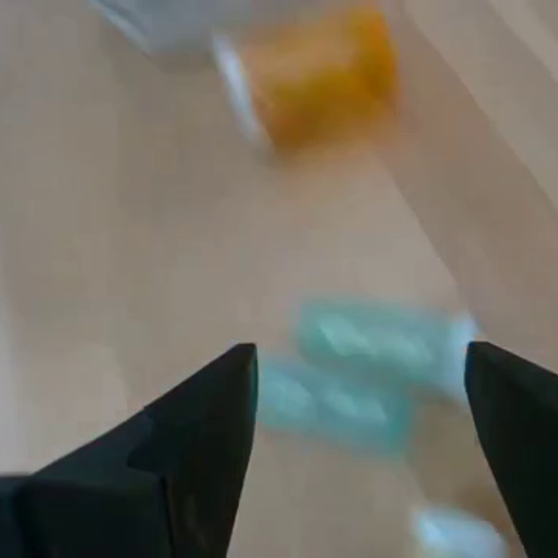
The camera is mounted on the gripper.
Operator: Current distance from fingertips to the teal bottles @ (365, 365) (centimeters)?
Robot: 8 centimetres
